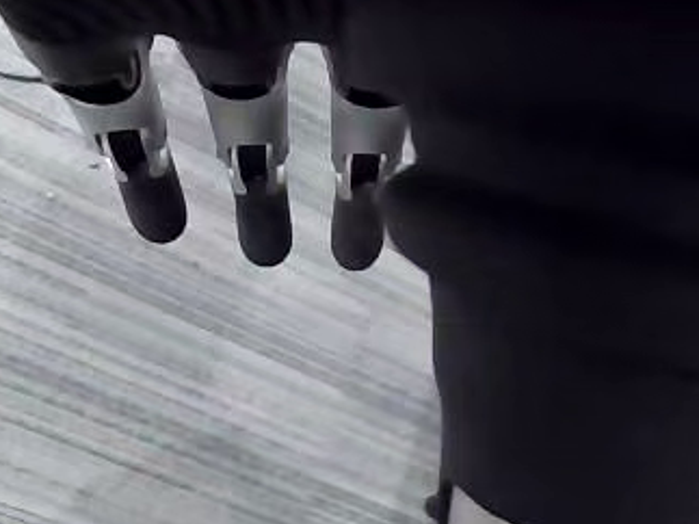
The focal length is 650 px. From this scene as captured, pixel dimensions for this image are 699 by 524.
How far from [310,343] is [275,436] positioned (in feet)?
0.329

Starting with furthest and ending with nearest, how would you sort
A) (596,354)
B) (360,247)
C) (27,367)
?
(27,367) > (360,247) > (596,354)

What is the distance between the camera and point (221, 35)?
0.089 m

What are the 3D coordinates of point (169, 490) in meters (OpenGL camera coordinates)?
(-0.161, -0.205, -0.576)

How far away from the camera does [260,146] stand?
18.8 centimetres

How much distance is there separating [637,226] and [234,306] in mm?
619

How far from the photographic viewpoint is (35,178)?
2.044 feet

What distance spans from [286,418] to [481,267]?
23.75 inches

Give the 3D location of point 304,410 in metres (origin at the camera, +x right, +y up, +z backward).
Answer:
(-0.046, -0.147, -0.640)

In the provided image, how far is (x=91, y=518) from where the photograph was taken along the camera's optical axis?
1.802 ft

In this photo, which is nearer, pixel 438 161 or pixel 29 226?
pixel 438 161

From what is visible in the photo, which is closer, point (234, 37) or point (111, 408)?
point (234, 37)

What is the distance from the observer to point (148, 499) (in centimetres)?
56.9

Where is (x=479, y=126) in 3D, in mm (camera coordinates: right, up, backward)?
(10, 10, -52)

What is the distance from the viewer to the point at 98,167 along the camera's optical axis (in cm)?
64.6

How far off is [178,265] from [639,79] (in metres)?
0.625

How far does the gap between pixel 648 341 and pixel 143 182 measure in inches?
6.12

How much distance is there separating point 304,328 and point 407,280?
0.439ft

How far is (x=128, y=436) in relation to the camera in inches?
22.80

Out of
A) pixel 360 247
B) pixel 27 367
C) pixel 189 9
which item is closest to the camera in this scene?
pixel 189 9

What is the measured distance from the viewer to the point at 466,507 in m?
0.062

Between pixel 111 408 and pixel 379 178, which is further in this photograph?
pixel 111 408

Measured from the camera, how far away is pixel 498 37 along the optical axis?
49 millimetres
